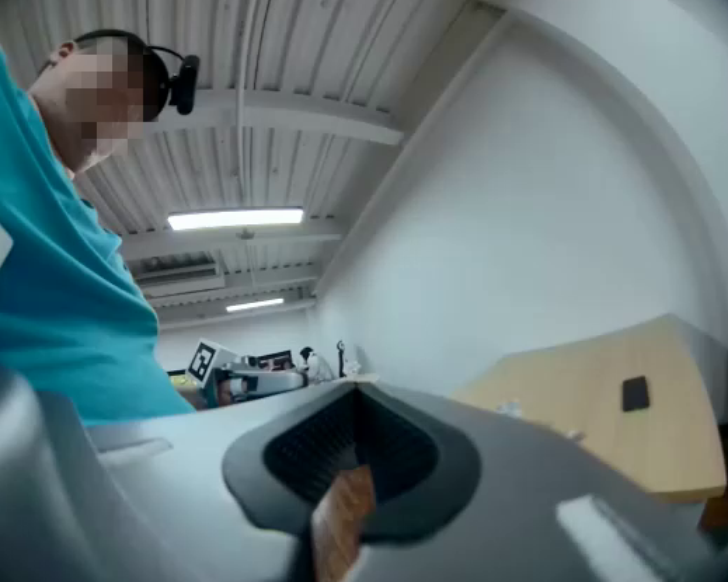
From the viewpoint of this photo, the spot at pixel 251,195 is 220 cm away.
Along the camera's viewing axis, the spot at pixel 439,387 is 198 cm out.
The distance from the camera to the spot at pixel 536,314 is 109 cm.
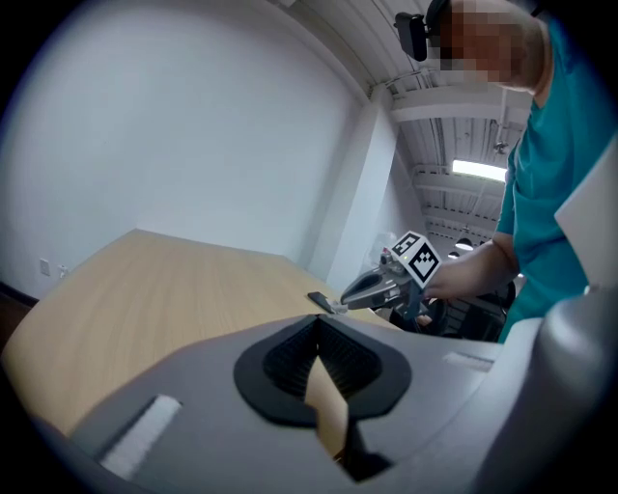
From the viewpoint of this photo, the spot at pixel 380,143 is 121 cm away.
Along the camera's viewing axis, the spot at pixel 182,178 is 61 cm out.
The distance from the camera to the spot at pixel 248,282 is 53 cm.
